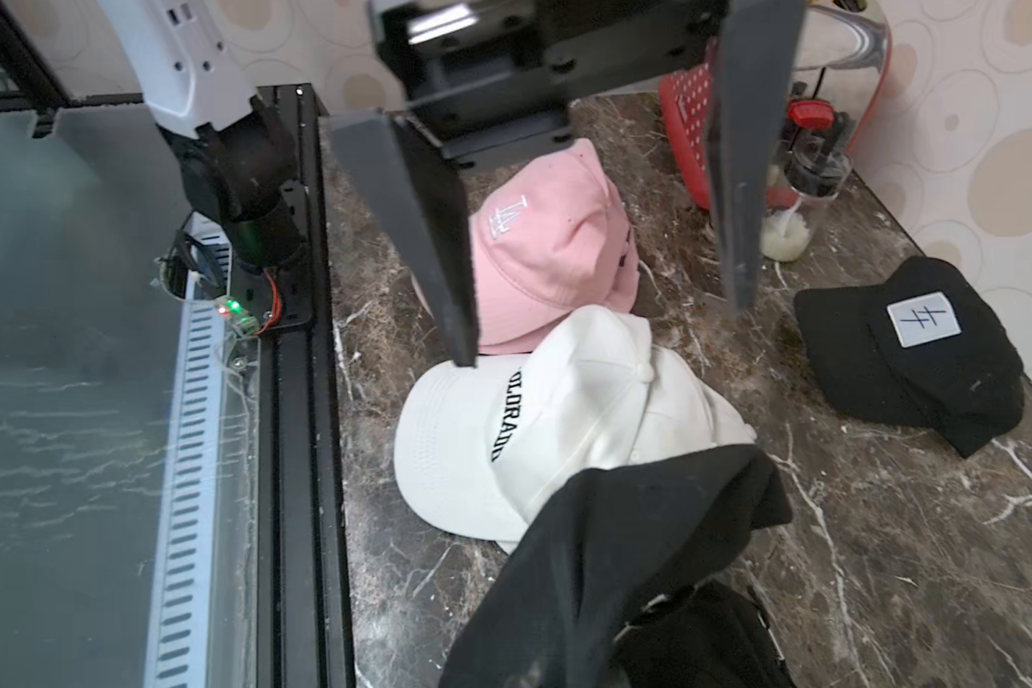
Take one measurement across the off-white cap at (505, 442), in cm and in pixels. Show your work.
Real size ≈ 24.4 cm
Endpoints: (400, 490), (685, 363)
Size in pixels = √((685 - 400)² + (490 - 363)²) = 312 px
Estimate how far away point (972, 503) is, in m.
0.457
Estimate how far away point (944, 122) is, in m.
0.614
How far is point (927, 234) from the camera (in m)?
0.656
